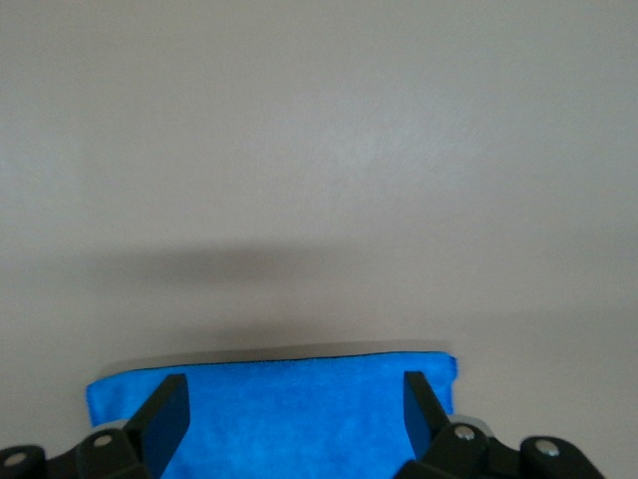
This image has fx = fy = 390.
camera to the towel at (300,383) distance pls
I need it in cm. Use a full sentence.

The towel at (300,383) lies at roughly 31.2 cm from the camera.

Depth reading at the spot at (478,126) in cm? Use a full sentence.

The spot at (478,126) has a depth from the camera of 29.7 cm.

What's the camera depth reading for the spot at (158,25) in cm? Use a full sentence.

In this image, the depth of the spot at (158,25) is roughly 28.8 cm.

What's the camera's distance to the spot at (177,81) in cm? Use a full sentence.

Relative to the camera, the spot at (177,81) sits at a depth of 29.2 cm.

Estimate how far from the lens the spot at (124,193) is. I need it in cm. Use a full sentence.

The spot at (124,193) lies at roughly 30.1 cm from the camera.

What is the depth value of the spot at (150,259) in cm? Use a full sentence.

Relative to the camera, the spot at (150,259) sits at a depth of 30.6 cm.

From this vantage point, how far off is the spot at (130,389) in cm? Use a full sentence.

Seen from the camera, the spot at (130,389) lies at a depth of 31.0 cm.

